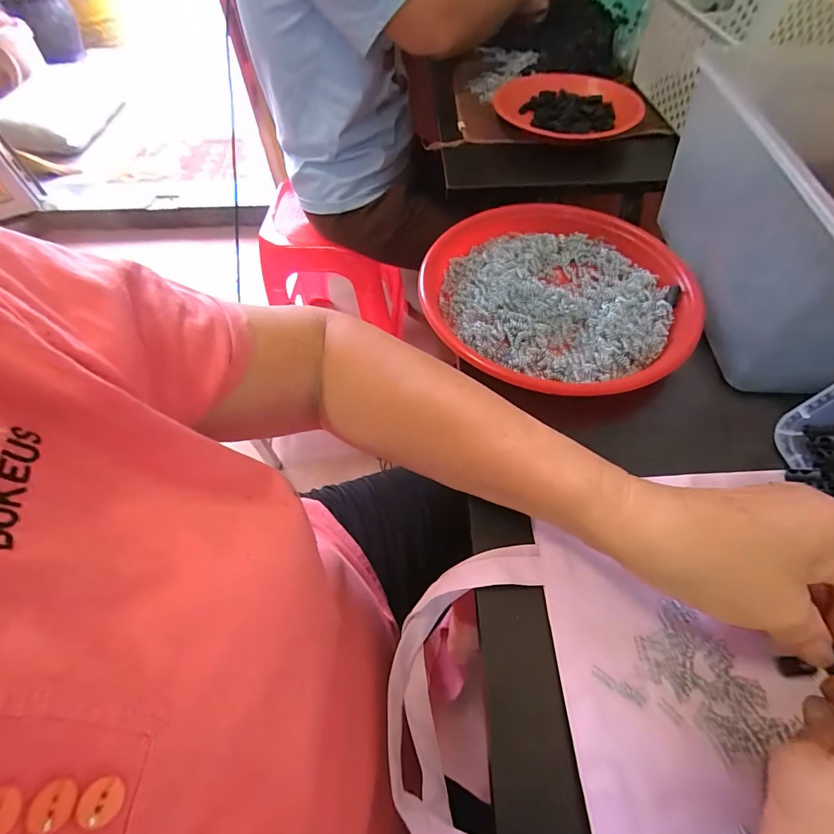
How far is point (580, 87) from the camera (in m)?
0.564
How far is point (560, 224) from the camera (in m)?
0.368
